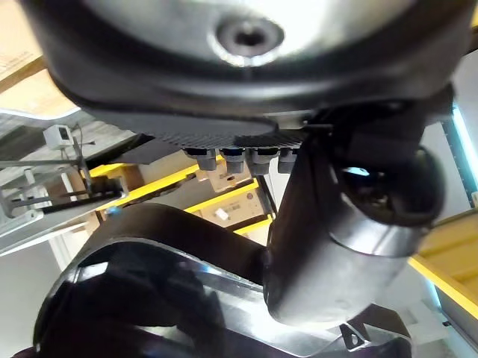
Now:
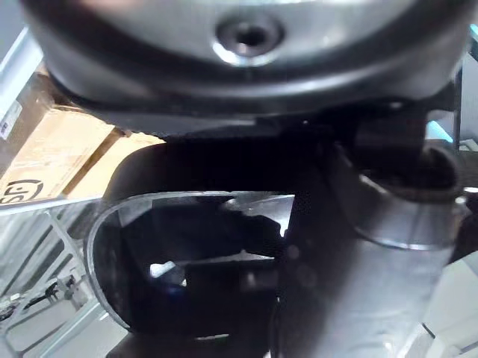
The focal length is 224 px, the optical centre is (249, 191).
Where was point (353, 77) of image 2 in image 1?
moved
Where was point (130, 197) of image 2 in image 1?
moved
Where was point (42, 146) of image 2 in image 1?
out of view
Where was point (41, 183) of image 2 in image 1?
out of view
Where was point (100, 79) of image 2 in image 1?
on the gripper
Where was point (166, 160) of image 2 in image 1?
moved
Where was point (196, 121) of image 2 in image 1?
on the gripper
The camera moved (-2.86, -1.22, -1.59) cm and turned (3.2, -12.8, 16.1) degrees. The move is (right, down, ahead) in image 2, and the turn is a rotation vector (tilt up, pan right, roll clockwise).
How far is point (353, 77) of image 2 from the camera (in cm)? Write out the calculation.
Match in image 1: it moved, so can't triangulate
Depth by eye: about 4.4 cm
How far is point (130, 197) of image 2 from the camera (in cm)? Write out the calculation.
Match in image 1: it moved, so can't triangulate
Depth by eye: about 7.6 cm
